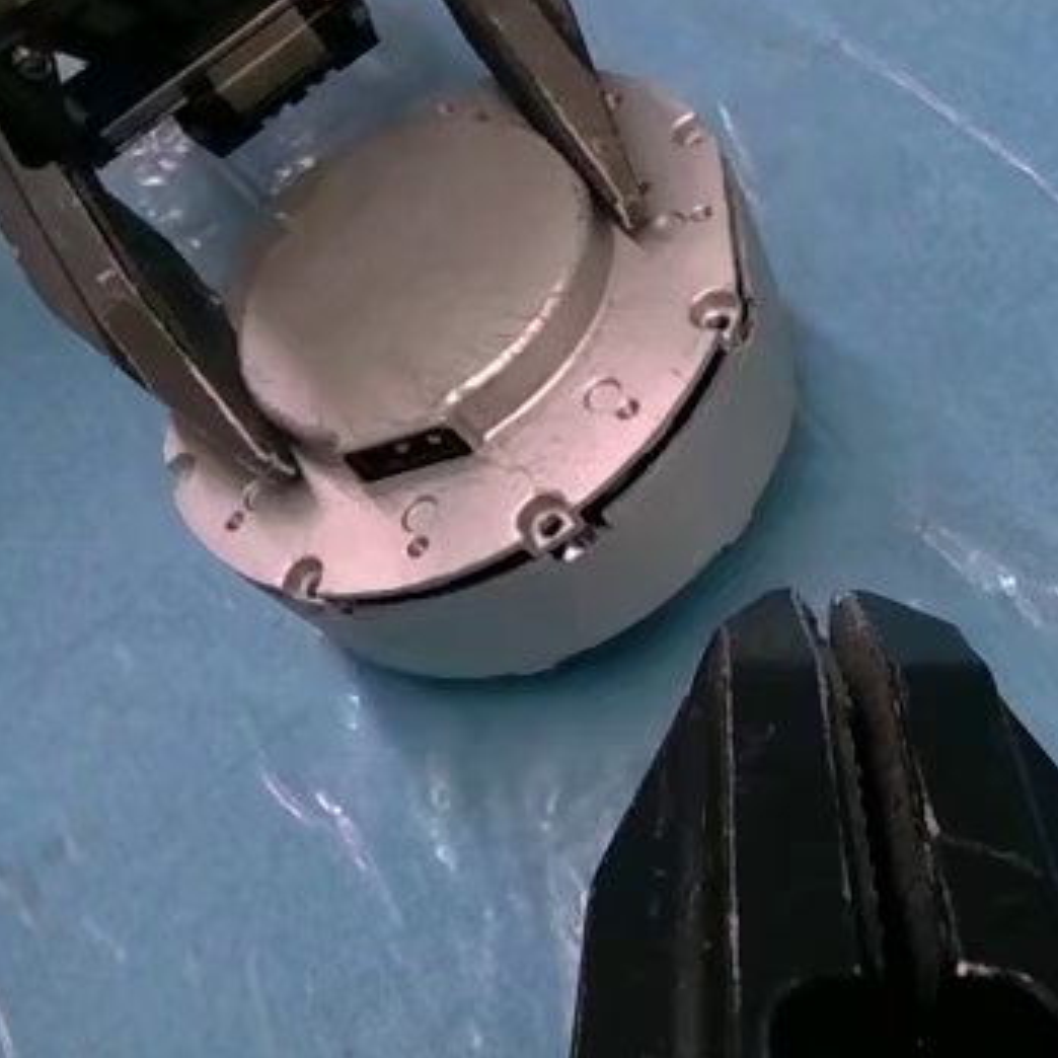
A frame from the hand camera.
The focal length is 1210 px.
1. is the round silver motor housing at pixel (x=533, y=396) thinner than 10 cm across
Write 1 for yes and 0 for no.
1
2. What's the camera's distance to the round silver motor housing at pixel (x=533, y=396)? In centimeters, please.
15.7
